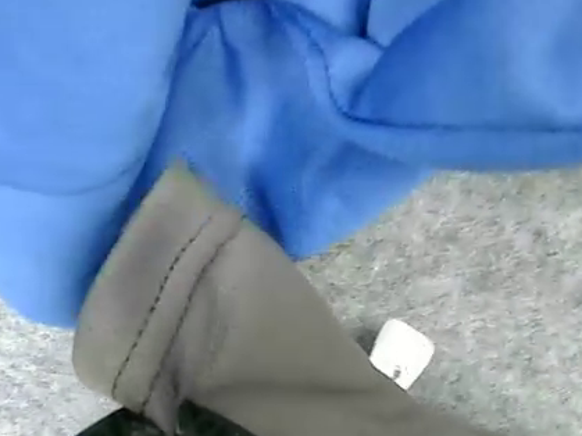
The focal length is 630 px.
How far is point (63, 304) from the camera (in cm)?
13.1
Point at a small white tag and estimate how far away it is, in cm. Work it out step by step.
Pixel: (402, 353)
Edges: (376, 337), (424, 368)
Span in pixels = √((424 − 376)² + (368 − 337)²) = 57 px
Actual span ≈ 1.6 cm
Depth = focal length × actual span / span in pixels = 630 × 1.6 / 57 = 17.7 cm
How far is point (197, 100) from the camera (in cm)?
13.1
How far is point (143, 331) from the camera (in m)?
0.12
